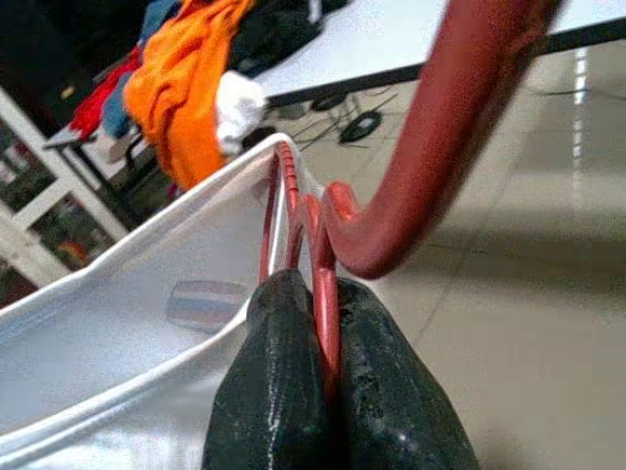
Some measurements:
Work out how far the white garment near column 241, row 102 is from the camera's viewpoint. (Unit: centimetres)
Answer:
Close to 65.7 centimetres.
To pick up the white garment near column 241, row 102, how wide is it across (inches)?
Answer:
Around 2.9 inches, I'd say.
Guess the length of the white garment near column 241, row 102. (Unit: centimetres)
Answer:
It's about 12.6 centimetres long.
